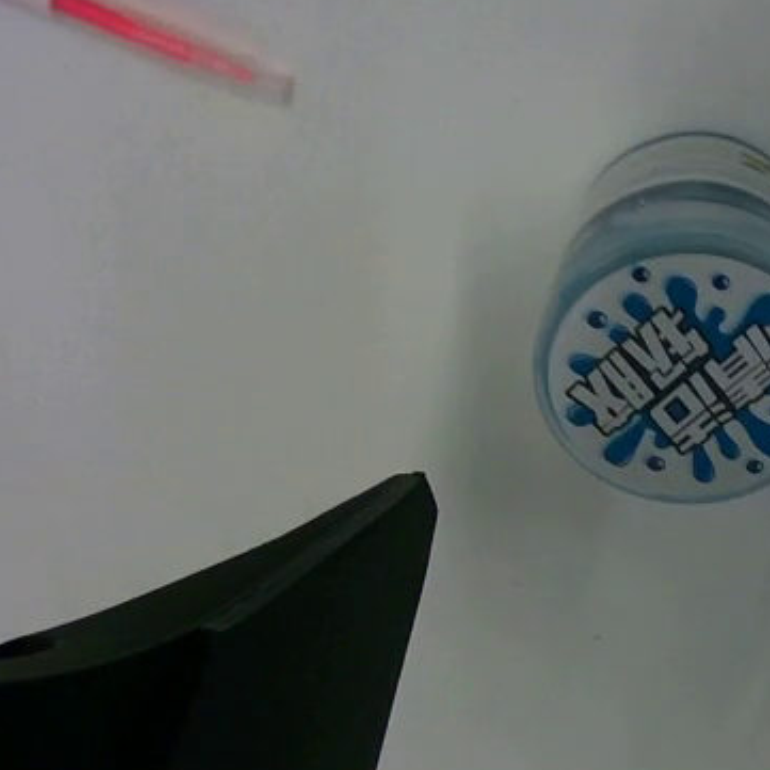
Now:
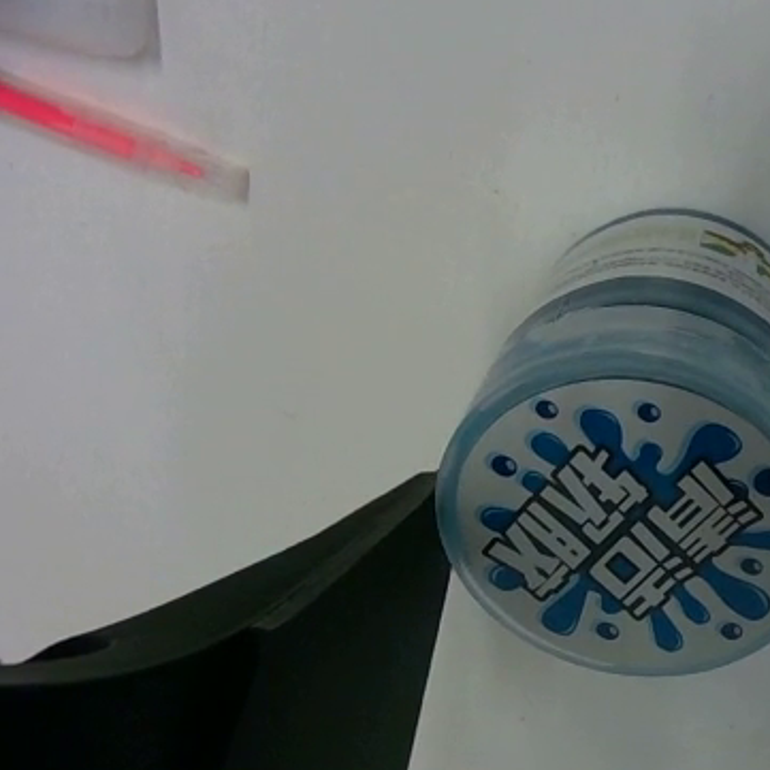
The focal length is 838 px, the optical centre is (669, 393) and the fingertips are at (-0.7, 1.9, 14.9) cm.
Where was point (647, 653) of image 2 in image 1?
[684, 483]
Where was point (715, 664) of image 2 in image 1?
[737, 494]
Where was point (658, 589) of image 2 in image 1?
[702, 429]
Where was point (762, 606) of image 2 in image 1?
out of view
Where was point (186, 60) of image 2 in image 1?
out of view
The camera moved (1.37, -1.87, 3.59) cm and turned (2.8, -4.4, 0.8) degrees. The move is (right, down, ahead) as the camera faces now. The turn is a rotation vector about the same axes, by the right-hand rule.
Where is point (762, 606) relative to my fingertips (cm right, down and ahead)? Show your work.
Match in image 1: out of view, so can't triangulate
Estimated depth ≈ 13.5 cm
Right of the camera = (x - centre x) * depth / focal length = (762 - 669) * 13.5 / 838 = 1.5 cm
Down from the camera = (y - centre y) * depth / focal length = (606 - 393) * 13.5 / 838 = 3.4 cm
From the fingertips = (right, down, depth) - fingertips = (1.5, 3.4, 13.5) - (-0.7, 1.9, 14.9) = (2.2, 1.5, -1.4) cm
If I closed now, would that point be between the fingertips? maybe
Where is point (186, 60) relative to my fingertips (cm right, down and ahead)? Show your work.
Match in image 1: out of view, so can't triangulate
Estimated depth ≈ 17.3 cm
Right of the camera ≈ -10.1 cm
Down from the camera ≈ -7.0 cm
From the fingertips = (right, down, depth) - fingertips = (-10.1, -7.0, 17.3) - (-0.7, 1.9, 14.9) = (-9.4, -8.9, 2.4) cm
If I closed now, would that point be between the fingertips? no
